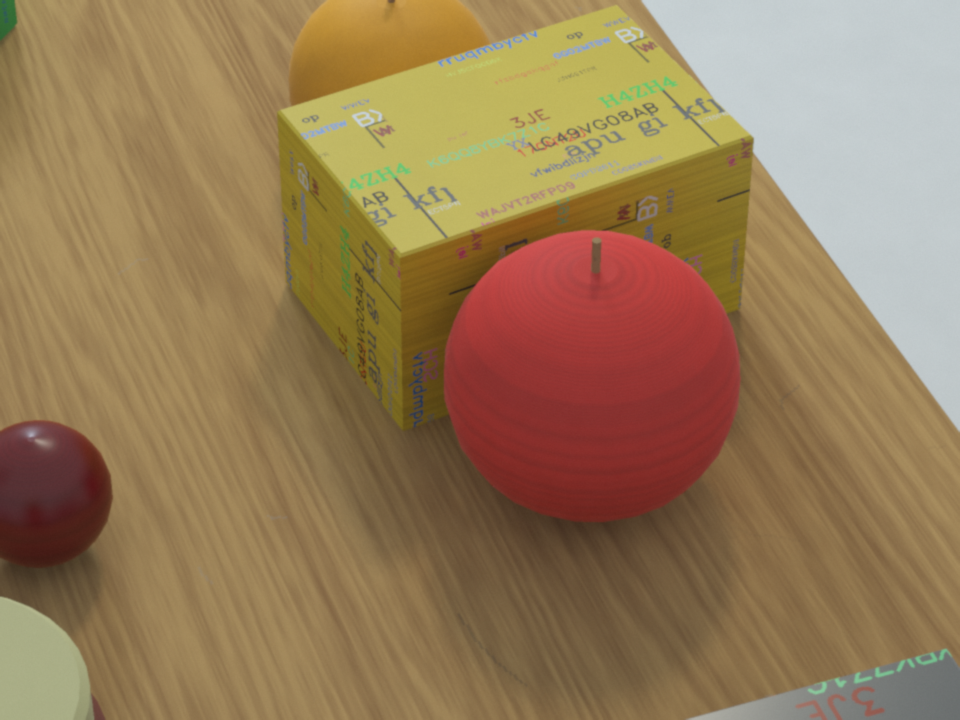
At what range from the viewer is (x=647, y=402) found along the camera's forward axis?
769mm

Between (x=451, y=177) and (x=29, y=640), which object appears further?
(x=451, y=177)

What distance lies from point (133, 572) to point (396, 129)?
0.489 feet

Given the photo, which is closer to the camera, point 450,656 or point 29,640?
point 29,640

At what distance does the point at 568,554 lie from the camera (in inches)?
31.76

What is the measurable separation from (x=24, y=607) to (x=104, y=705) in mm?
130

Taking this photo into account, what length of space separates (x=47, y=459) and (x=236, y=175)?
0.182 meters

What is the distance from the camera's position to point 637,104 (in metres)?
0.854

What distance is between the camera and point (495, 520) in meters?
0.817

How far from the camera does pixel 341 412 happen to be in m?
0.850

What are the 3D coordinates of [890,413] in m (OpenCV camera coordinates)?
(0.119, 0.015, 0.851)

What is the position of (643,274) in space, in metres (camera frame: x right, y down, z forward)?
(0.043, -0.023, 0.783)

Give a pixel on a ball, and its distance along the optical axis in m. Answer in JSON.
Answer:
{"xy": [50, 493], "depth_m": 0.776}

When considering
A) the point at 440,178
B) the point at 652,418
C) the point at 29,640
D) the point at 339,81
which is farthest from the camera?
the point at 339,81

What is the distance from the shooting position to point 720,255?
86.6 cm

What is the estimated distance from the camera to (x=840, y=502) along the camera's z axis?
2.699ft

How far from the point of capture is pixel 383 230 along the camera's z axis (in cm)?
80.9

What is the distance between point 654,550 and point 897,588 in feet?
0.219
